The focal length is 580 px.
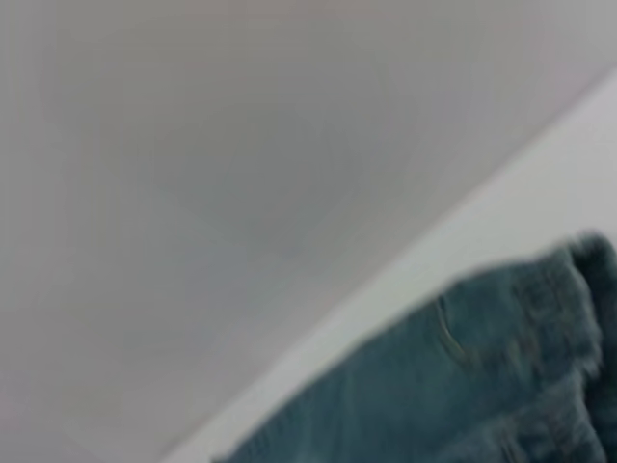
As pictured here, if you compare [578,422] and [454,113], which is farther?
[454,113]

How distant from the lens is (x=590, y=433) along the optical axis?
0.240 metres

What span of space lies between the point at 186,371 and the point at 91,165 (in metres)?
0.304

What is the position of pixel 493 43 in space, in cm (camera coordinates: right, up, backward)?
(11.6, 12.4, -38.5)

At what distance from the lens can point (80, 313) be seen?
2.050ft

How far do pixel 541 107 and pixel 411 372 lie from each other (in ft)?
0.679

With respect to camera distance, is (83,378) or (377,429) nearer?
(377,429)

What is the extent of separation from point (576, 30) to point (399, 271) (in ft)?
0.752

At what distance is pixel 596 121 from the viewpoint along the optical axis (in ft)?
1.248

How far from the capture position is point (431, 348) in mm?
396

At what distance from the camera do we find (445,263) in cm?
44.9

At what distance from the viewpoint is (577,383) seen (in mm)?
253

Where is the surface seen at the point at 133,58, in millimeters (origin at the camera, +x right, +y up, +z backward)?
(-127, 122, -411)

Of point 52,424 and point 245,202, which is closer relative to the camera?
point 245,202

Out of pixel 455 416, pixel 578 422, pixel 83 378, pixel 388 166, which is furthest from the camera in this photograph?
pixel 83 378

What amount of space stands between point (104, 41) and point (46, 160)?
128 millimetres

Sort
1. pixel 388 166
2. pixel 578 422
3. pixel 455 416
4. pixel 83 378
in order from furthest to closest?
1. pixel 83 378
2. pixel 388 166
3. pixel 455 416
4. pixel 578 422

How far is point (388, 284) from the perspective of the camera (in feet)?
1.689

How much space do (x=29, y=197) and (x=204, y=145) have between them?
0.173 m

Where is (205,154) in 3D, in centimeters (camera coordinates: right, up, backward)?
(-8.7, 6.2, -46.2)

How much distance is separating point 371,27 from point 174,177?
0.665 ft

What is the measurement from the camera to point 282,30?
1.268ft

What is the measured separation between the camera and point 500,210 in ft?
1.386
